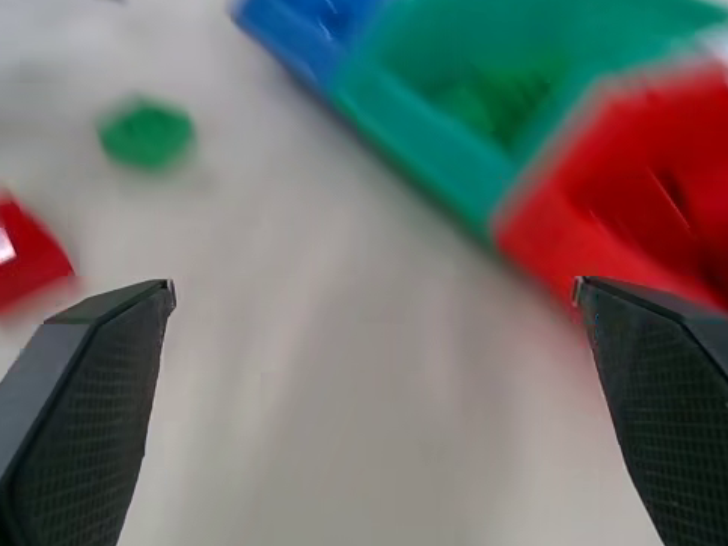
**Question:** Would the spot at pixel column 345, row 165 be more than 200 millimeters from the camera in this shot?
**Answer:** Yes

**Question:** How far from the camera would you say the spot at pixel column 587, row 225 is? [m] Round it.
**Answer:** 0.20 meters

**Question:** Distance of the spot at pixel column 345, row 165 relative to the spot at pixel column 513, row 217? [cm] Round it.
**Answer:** 11 centimeters

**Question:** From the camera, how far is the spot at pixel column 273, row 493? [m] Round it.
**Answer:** 0.18 meters

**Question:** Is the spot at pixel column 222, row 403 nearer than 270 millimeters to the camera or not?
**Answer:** Yes

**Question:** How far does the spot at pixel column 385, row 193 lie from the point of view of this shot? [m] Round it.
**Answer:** 0.28 meters

